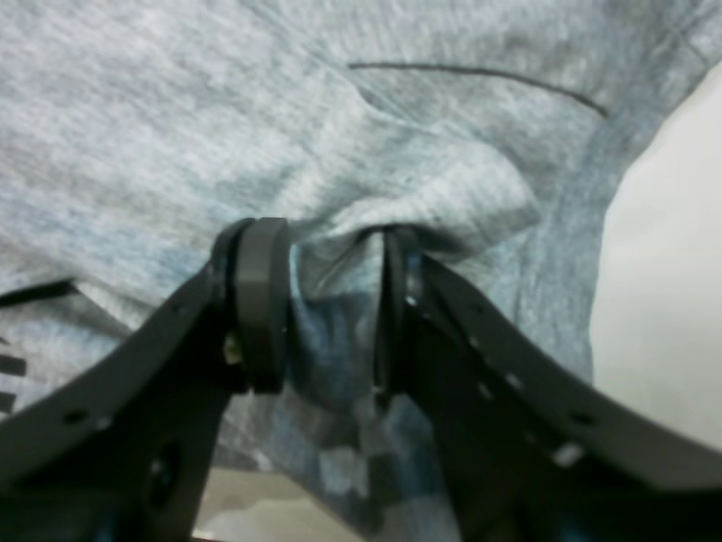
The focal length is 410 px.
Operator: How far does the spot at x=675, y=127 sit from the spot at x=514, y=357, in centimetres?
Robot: About 11.9 cm.
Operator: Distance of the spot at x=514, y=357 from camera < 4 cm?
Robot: No.
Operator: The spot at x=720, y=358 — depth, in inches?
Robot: About 5.8 in.
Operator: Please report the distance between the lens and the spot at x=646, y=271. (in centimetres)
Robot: About 14.0 cm.
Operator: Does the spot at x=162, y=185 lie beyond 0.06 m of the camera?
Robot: Yes.
